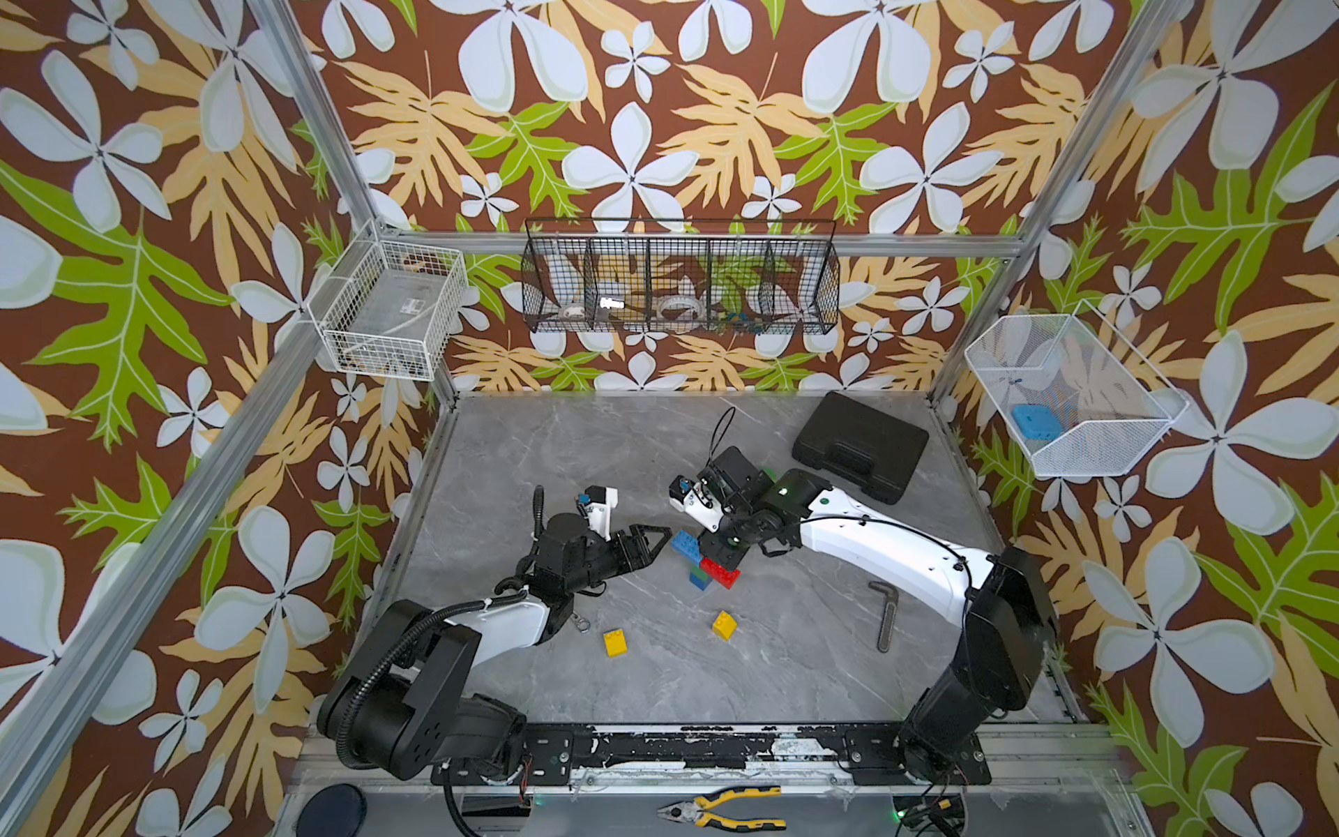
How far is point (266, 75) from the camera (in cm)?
70.3
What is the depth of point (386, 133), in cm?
81.7
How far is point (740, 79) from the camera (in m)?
0.756
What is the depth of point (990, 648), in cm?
44.1
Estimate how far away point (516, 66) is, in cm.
74.8
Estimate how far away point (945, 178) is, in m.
0.875
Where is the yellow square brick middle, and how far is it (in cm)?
(725, 625), 86.8 cm
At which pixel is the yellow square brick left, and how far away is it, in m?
(616, 641), 0.846 m
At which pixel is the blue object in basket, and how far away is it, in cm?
(1038, 423), 82.5 cm
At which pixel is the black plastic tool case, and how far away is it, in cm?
(844, 432), 110.4 cm
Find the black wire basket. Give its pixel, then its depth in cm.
(780, 277), 99.0 cm
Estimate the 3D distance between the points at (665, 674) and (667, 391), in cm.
66.9
